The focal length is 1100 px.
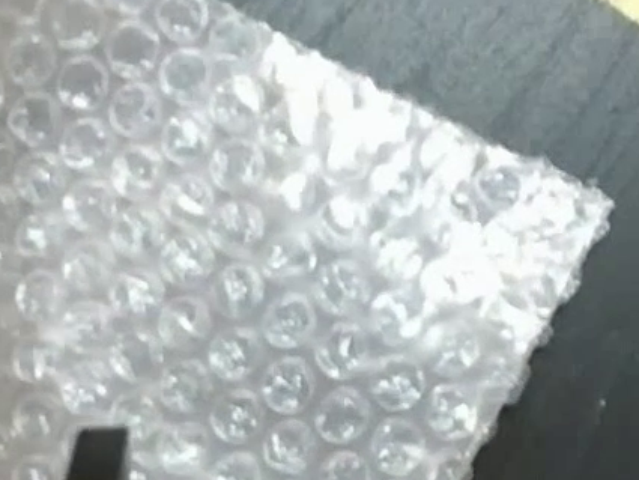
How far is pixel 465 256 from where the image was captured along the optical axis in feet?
0.677

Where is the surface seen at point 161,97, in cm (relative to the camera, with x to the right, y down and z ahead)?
(-3.0, -2.7, 20.8)

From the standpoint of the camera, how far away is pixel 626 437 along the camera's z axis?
0.695ft

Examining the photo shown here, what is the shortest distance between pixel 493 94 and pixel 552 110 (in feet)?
0.037

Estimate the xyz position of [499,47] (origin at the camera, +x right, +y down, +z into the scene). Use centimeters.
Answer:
(3.4, -3.6, 21.9)

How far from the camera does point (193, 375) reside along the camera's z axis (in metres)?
0.205

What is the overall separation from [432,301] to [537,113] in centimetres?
4.3

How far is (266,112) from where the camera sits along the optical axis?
0.208m

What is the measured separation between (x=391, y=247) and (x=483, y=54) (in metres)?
0.043

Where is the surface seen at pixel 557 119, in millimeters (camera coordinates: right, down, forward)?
(44, -22, 217)

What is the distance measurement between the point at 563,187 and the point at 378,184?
3.4 cm

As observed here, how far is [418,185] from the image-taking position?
207mm

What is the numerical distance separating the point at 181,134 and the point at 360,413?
0.203 feet

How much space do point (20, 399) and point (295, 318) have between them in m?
0.055

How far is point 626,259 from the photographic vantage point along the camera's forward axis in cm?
21.5

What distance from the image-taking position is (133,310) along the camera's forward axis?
0.206 meters

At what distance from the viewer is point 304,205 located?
0.206 m

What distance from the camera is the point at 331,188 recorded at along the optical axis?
0.677 feet
